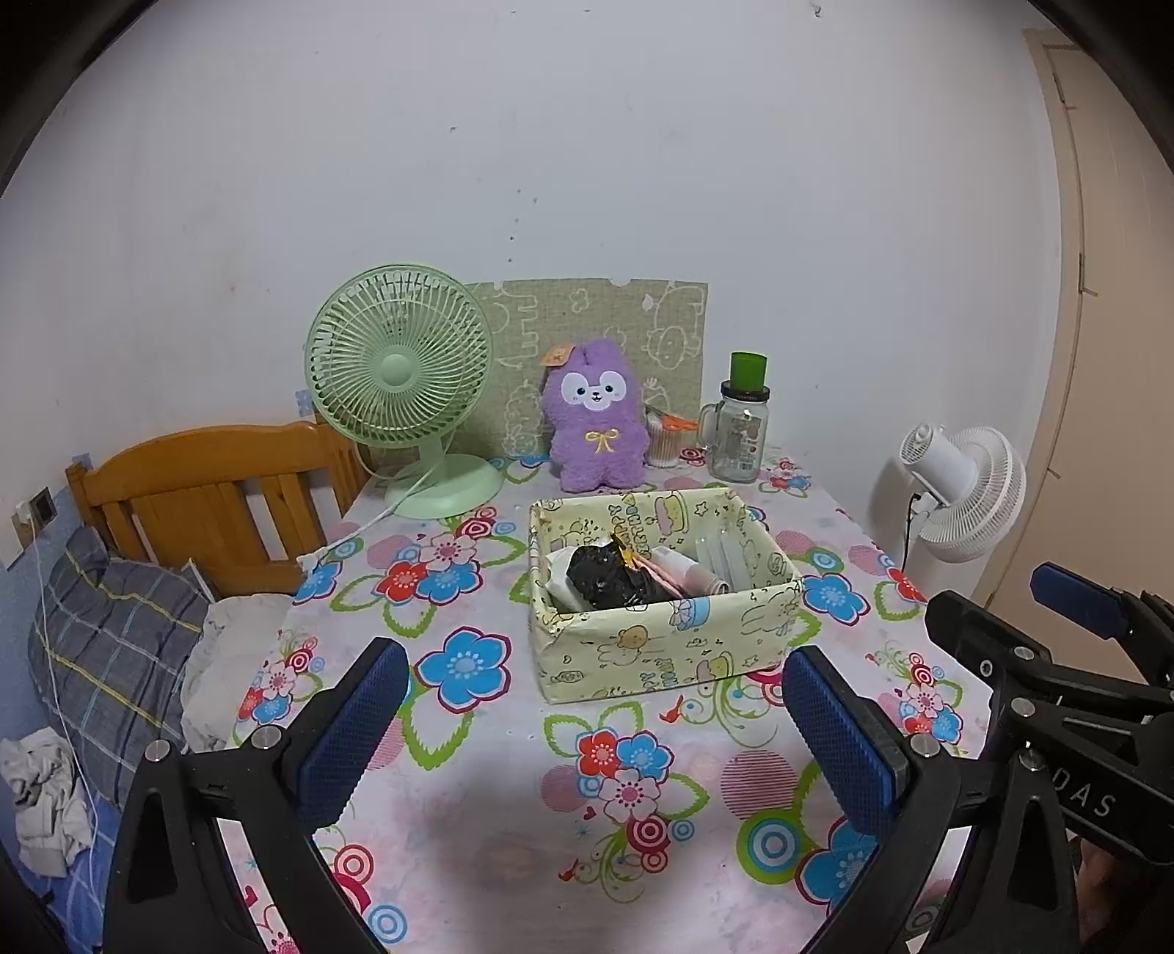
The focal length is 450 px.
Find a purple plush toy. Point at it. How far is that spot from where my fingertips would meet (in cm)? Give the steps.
Where the fingertips would meet: at (591, 630), depth ≈ 13.1 cm
Purple plush toy: at (596, 426), depth ≈ 60.0 cm
Ahead = object depth − fingertip depth = 60.0 − 13.1 = 46.9 cm
Right of the fingertips ≈ 0.7 cm
Down from the fingertips ≈ -15.1 cm
Straight-line distance = √(ahead² + right² + down²) = √(46.9² + 0.7² + (-15.1)²) = 49.3 cm
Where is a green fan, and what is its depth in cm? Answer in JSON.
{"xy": [400, 368], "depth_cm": 42.3}
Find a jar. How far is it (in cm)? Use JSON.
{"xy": [742, 434], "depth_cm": 61.1}
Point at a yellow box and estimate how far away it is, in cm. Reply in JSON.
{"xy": [661, 646], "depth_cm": 29.8}
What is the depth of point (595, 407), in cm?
60.1
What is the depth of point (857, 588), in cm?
43.4
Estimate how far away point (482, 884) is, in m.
0.20
